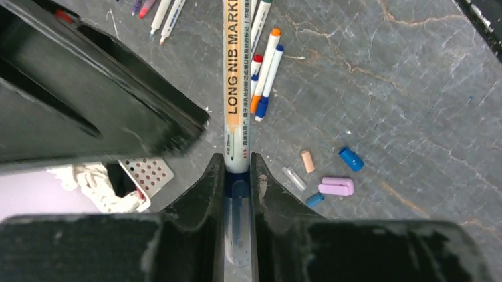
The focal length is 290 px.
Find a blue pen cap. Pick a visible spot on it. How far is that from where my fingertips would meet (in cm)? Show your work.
Where the fingertips would meet: at (238, 158), depth ~ 14.9 cm
Blue pen cap: at (264, 101), depth ~ 40.1 cm
Ahead = object depth - fingertip depth = 40.1 - 14.9 = 25.2 cm
Right of the fingertips ~ 3.2 cm
Down from the fingertips ~ -4.7 cm
Distance = sqrt(ahead**2 + right**2 + down**2) = sqrt(25.2**2 + 3.2**2 + (-4.7)**2) = 25.8 cm
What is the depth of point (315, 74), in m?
0.356
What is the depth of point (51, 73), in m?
0.100
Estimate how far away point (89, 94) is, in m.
0.102
